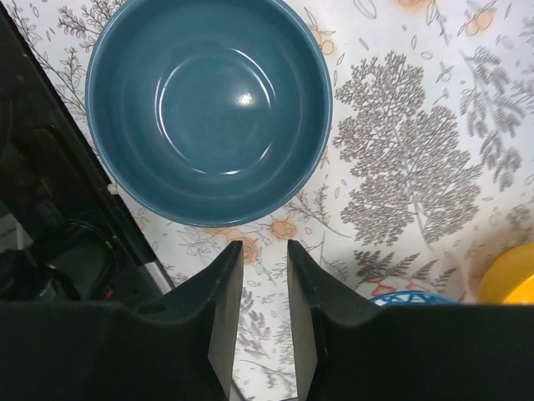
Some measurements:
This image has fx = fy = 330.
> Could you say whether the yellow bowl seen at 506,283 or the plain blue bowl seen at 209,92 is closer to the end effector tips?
plain blue bowl
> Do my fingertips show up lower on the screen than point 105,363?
no
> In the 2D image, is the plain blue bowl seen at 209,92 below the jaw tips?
no
